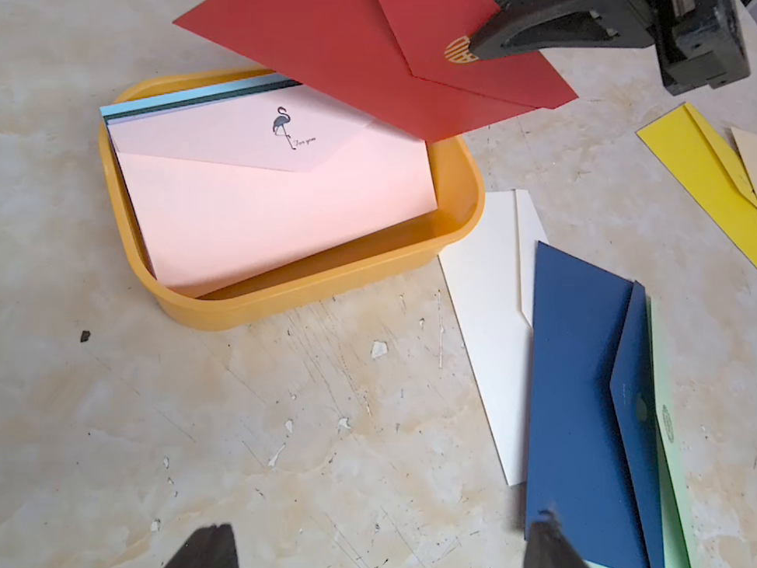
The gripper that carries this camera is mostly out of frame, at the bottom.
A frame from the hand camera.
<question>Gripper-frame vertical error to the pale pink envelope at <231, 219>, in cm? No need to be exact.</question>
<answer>4 cm down.</answer>
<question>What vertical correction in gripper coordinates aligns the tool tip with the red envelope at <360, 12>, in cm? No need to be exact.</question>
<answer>8 cm up.</answer>
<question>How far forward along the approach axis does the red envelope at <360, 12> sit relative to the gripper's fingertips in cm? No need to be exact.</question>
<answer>19 cm.</answer>
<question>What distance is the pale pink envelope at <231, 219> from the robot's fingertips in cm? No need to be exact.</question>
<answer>26 cm.</answer>
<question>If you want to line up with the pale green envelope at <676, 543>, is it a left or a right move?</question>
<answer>Right.</answer>
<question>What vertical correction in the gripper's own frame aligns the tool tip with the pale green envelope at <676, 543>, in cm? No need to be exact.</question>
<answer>24 cm down.</answer>
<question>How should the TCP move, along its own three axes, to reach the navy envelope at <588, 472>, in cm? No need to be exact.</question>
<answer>16 cm right, 20 cm down and 20 cm forward.</answer>
